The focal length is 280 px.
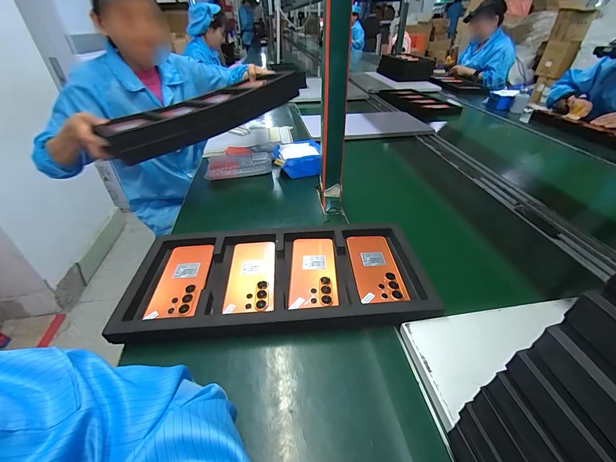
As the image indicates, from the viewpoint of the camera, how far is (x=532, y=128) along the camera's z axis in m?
1.31

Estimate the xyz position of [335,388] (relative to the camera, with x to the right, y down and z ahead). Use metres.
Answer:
(0.035, 0.198, 0.357)

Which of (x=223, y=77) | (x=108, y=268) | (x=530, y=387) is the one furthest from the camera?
(x=108, y=268)

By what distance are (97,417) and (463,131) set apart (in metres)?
1.95

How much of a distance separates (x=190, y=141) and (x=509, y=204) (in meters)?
0.77

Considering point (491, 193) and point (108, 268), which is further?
point (108, 268)

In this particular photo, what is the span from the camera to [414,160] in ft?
4.52

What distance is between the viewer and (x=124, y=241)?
5.902 ft

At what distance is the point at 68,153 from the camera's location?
2.527 feet

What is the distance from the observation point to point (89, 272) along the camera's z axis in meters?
1.50

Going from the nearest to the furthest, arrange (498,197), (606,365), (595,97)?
(606,365), (498,197), (595,97)

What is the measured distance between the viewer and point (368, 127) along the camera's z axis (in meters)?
1.31

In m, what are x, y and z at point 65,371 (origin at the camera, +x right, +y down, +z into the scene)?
(-0.177, 0.103, 0.207)

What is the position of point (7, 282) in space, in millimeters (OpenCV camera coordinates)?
(-1263, 216, 1192)

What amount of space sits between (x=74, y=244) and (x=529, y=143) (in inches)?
87.40

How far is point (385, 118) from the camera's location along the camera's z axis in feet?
4.21

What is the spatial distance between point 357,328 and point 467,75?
7.591 feet

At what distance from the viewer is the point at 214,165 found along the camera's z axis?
0.80 meters

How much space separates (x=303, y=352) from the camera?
39.0 centimetres

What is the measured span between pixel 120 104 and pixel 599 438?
1.11 meters

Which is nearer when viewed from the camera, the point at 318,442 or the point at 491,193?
the point at 318,442

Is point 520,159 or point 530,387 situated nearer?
point 530,387

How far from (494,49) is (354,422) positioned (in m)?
2.50
